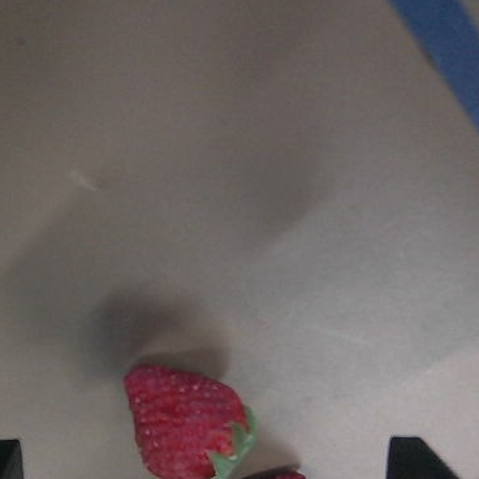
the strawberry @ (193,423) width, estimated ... 3.8 centimetres
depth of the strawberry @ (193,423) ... 18.0 centimetres
